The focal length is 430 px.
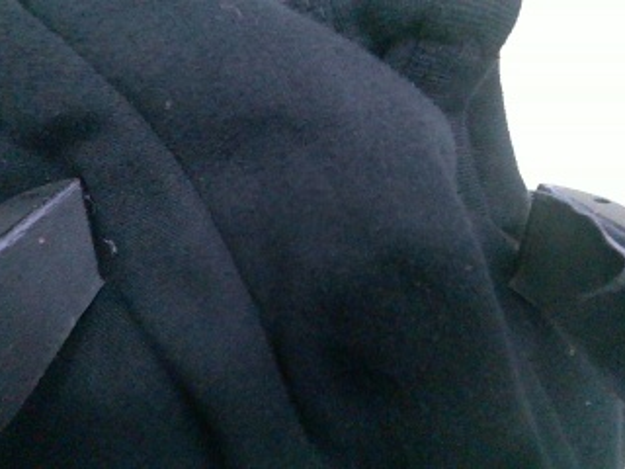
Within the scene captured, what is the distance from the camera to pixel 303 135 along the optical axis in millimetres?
81

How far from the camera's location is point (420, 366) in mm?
82

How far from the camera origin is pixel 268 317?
3.44 inches

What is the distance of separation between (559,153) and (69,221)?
14.6 centimetres

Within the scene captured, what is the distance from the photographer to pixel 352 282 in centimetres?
8.2

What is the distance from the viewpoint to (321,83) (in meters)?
0.08

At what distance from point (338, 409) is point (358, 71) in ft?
0.22

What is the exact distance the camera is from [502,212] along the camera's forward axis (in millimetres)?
100

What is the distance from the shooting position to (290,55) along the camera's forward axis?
0.08 metres

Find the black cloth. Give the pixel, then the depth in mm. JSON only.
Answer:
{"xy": [274, 196], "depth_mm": 83}

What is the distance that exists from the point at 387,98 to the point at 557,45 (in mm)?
106

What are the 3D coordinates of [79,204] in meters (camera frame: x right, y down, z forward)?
(-0.044, -0.006, 0.077)

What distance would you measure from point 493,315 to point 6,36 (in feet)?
0.36

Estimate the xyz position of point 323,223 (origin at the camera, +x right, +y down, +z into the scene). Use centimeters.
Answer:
(0.2, -0.2, 8.2)

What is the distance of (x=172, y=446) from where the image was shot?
3.36 inches
